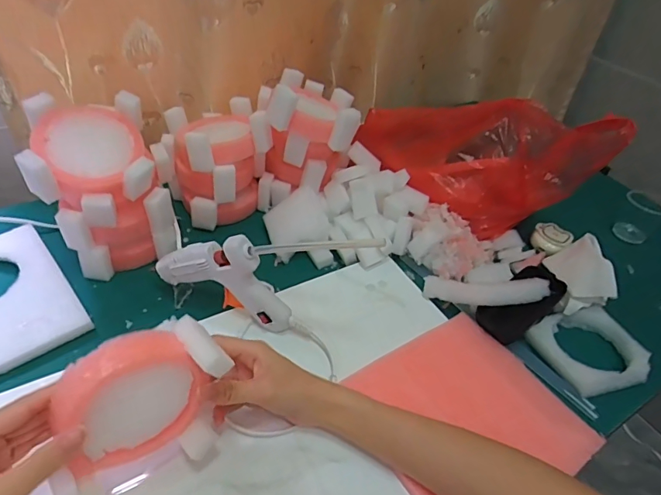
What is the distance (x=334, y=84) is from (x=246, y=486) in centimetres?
66.7

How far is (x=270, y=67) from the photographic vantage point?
2.097 feet

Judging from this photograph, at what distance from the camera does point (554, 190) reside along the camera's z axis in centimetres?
55.3

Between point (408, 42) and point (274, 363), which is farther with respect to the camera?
point (408, 42)

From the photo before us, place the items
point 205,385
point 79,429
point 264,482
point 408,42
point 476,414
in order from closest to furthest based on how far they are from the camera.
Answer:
point 79,429
point 205,385
point 264,482
point 476,414
point 408,42

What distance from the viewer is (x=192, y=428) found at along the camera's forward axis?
351 millimetres

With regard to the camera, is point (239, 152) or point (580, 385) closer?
point (580, 385)

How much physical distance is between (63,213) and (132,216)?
63mm

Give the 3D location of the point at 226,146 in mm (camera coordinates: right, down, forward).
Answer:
(-122, -119, 536)

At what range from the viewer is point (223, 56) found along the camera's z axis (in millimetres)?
602

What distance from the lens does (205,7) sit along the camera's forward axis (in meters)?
0.557

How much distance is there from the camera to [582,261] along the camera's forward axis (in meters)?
0.514

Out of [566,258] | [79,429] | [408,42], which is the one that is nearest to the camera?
[79,429]

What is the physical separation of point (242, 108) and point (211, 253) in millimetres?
258

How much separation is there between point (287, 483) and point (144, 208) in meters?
0.308

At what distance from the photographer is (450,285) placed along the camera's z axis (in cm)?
50.6

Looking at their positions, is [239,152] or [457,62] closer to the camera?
[239,152]

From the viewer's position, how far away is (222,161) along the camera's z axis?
0.537m

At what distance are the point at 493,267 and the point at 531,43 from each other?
48.7 centimetres

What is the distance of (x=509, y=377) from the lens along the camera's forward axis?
437mm

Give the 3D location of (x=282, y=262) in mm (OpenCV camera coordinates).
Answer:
(-58, 19, 553)

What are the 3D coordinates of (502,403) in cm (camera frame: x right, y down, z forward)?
(16.0, 14.6, 42.2)

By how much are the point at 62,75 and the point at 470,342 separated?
576 mm
